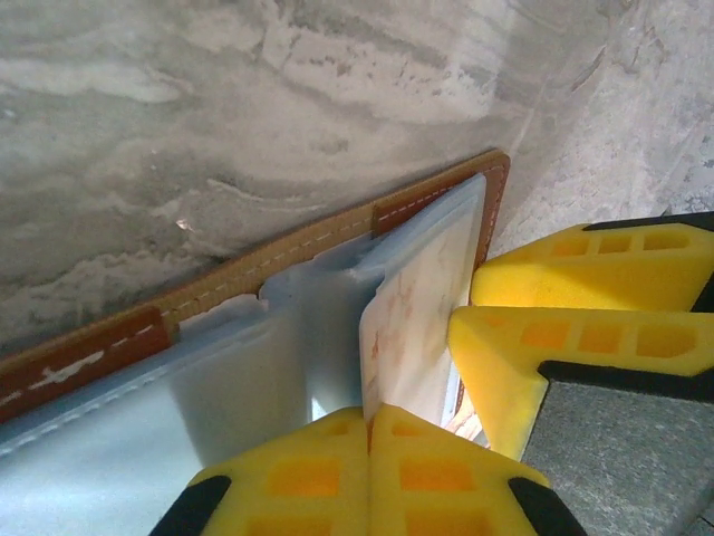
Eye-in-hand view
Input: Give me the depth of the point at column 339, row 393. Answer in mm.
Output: 91 millimeters
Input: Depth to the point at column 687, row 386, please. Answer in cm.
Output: 8 centimeters
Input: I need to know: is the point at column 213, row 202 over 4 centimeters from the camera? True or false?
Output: true
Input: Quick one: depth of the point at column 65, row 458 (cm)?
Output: 6 centimeters
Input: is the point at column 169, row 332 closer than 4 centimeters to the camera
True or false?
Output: false
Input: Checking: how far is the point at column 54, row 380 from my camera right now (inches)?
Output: 2 inches
